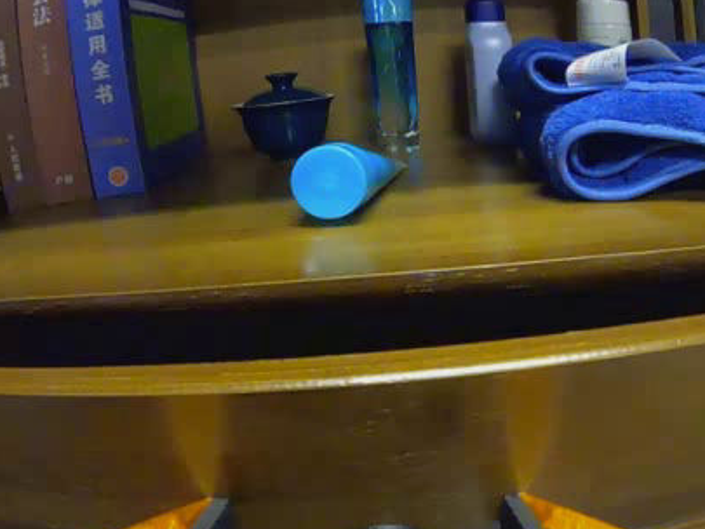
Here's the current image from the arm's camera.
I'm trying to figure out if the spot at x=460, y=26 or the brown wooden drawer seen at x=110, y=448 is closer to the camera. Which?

the brown wooden drawer seen at x=110, y=448

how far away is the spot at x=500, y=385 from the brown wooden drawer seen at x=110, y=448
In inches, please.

roughly 3.7 in

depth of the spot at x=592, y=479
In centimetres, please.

roughly 12.9 cm

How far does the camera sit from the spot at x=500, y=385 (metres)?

roughly 0.117 m

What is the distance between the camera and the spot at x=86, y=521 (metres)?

roughly 0.135 m

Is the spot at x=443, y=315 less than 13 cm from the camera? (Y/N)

N

